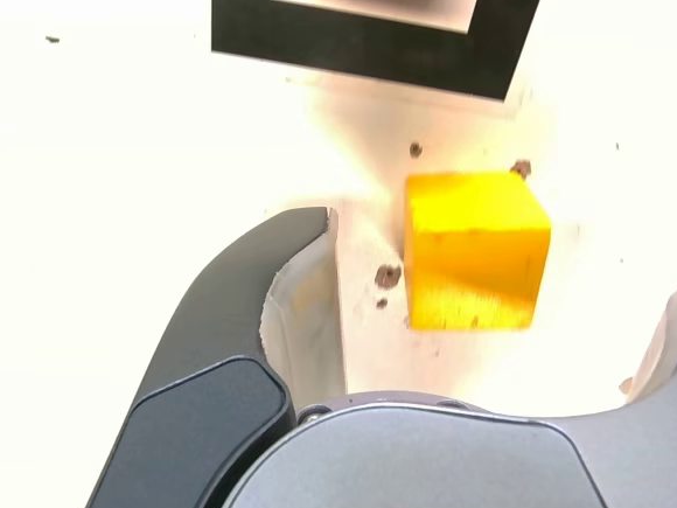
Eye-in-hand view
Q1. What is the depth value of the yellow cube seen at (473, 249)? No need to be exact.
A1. Approximately 5 in.

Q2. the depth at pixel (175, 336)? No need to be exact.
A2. Approximately 3 in.

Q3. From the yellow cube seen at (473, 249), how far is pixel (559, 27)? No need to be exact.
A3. Approximately 3 in.

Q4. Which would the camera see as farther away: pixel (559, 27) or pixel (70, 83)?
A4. Pixel (70, 83).

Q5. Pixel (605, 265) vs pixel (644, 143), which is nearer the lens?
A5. Pixel (644, 143).

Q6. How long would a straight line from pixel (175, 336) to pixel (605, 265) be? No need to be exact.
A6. Approximately 6 in.

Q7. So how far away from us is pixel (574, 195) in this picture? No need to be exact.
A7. Approximately 6 in.

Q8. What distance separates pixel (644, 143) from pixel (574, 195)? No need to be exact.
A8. Approximately 1 in.

